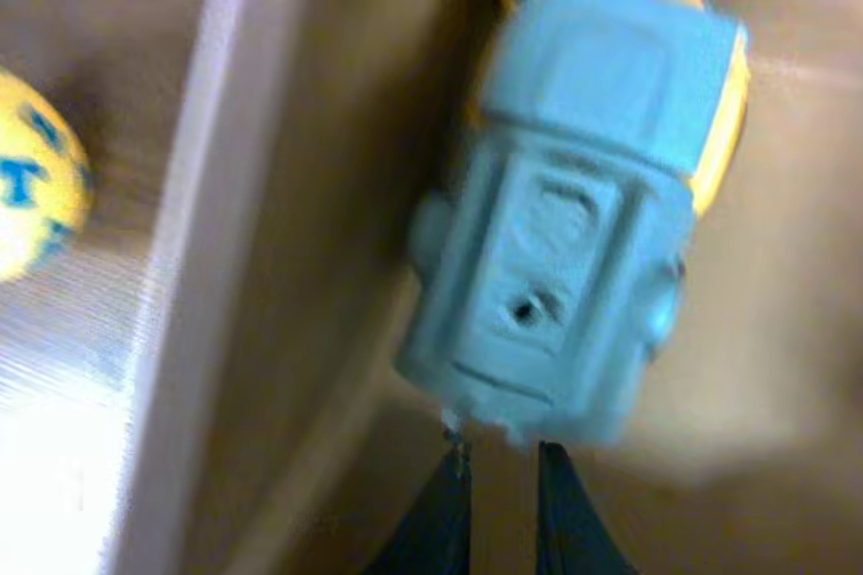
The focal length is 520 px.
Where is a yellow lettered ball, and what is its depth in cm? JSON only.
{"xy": [35, 174], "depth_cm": 14.2}
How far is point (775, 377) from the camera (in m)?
0.147
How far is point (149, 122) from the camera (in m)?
0.173
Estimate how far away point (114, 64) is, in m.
0.175
